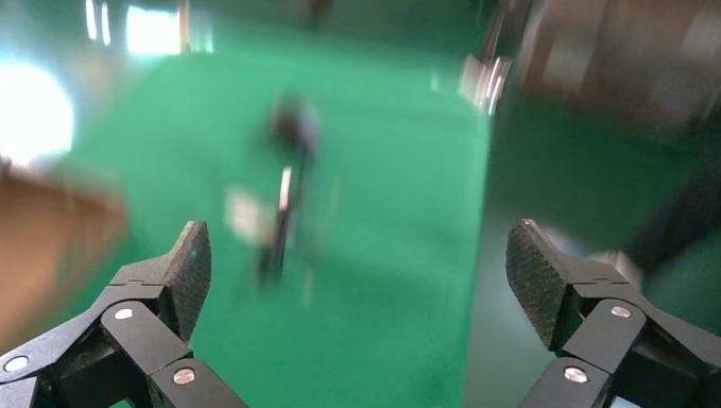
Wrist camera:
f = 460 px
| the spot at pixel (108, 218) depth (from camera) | 422 millimetres. |
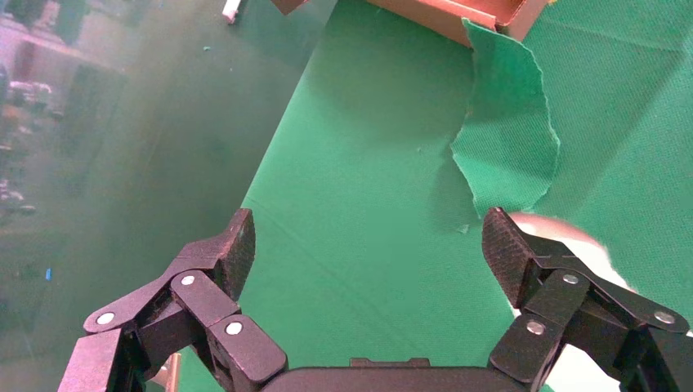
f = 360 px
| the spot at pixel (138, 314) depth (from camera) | 94 millimetres. |
